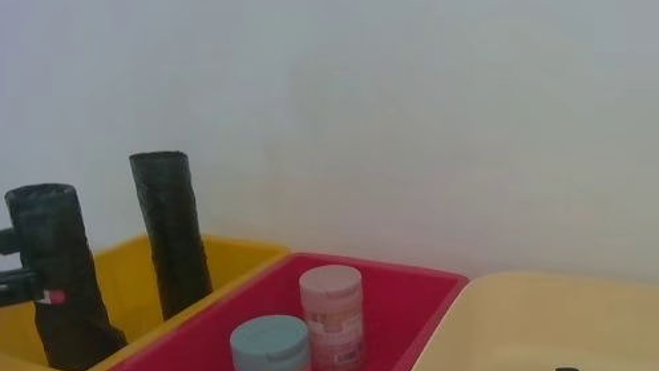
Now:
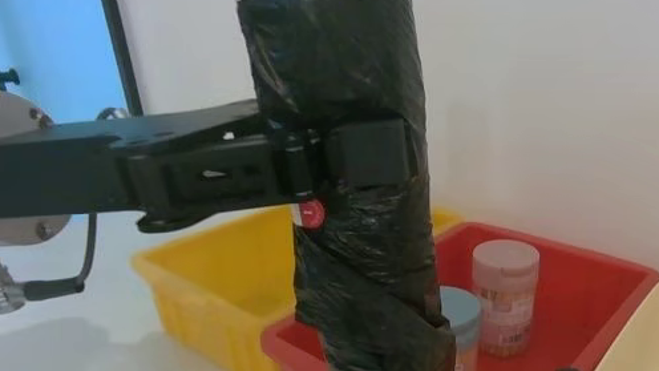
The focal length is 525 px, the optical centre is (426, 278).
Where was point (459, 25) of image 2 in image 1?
[262, 68]
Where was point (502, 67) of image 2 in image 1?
[308, 106]
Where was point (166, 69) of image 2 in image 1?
out of view
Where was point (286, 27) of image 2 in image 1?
moved
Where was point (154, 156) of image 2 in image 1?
moved
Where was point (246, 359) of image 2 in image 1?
out of view
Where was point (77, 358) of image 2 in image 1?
out of view
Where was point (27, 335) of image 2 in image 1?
out of view
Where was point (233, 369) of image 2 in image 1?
out of view
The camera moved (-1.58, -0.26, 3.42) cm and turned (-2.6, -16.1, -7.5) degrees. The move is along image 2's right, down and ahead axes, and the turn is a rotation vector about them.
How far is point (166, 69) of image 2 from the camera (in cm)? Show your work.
Same point in image 1: out of view, so can't triangulate
Depth ≈ 77.9 cm
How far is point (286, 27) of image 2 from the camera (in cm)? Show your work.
Same point in image 1: it moved, so can't triangulate
Depth ≈ 13.5 cm
